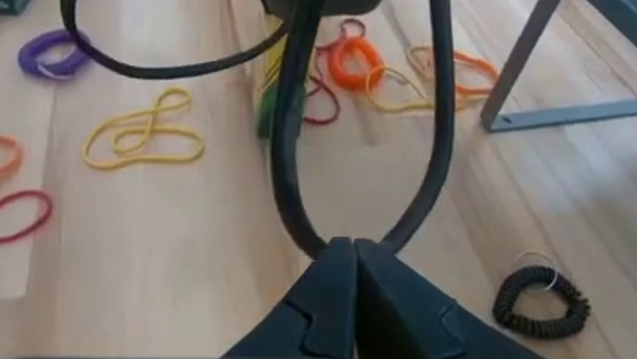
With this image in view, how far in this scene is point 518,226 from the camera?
326 mm

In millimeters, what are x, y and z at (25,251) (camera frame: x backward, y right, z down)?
(-275, -161, 40)

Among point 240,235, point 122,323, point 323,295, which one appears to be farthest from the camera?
point 240,235

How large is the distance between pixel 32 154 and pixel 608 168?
15.62 inches

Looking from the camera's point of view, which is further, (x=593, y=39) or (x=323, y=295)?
(x=593, y=39)

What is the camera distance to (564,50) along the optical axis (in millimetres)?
463

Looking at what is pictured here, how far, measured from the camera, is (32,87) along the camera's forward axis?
1.165 feet

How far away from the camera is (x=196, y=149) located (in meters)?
0.33

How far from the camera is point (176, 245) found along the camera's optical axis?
28.8cm

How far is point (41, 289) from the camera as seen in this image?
26.2 cm

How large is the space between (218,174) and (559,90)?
29.4cm

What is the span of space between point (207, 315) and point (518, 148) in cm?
25.0

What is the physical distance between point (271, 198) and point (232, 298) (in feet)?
0.23

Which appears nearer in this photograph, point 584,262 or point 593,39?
point 584,262

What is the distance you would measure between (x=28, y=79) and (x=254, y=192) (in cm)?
19.2

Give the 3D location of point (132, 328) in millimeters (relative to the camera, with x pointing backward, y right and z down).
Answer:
(-255, -94, 75)

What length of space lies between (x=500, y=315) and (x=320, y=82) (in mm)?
214

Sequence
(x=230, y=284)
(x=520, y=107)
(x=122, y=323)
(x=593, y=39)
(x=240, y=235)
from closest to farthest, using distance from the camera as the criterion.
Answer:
1. (x=122, y=323)
2. (x=230, y=284)
3. (x=240, y=235)
4. (x=520, y=107)
5. (x=593, y=39)

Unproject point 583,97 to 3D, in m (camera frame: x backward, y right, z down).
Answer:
(-0.420, 0.220, -0.068)

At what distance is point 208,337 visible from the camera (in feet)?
0.84

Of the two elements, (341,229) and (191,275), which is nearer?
(191,275)

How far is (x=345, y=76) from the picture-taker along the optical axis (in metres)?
0.39

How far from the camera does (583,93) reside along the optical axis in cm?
42.5
